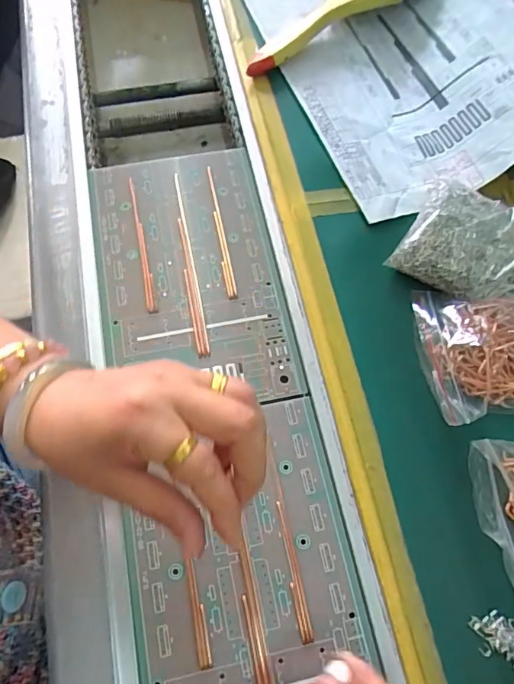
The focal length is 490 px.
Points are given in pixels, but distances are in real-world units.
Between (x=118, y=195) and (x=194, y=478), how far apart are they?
278 millimetres

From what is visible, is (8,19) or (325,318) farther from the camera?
(8,19)

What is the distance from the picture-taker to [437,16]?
0.440m

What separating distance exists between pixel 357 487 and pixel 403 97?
340 mm

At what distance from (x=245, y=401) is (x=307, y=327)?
14.2cm

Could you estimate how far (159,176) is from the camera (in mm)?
415

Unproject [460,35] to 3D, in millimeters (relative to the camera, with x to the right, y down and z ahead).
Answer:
(176, -265, 426)

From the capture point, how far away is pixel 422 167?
41.0 centimetres

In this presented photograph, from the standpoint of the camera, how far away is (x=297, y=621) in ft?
0.955

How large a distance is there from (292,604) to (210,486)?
0.131 m

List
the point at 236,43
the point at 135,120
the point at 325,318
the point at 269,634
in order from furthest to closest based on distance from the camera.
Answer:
the point at 135,120, the point at 236,43, the point at 325,318, the point at 269,634

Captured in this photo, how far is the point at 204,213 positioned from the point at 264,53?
6.54 inches

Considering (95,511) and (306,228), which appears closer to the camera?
(95,511)

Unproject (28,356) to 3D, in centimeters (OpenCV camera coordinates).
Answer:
(-12.2, 0.8, 26.3)

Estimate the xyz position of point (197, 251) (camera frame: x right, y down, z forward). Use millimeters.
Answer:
(-47, -71, 387)

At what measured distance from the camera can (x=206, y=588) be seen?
296mm

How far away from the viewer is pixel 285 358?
0.354 m

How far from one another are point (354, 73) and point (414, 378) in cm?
29.3

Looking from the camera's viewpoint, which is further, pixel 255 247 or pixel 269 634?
pixel 255 247

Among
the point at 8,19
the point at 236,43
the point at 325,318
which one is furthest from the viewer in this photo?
the point at 8,19

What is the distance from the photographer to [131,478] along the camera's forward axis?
22.6 centimetres

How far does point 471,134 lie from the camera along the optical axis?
15.96 inches

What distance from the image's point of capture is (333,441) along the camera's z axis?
1.082ft
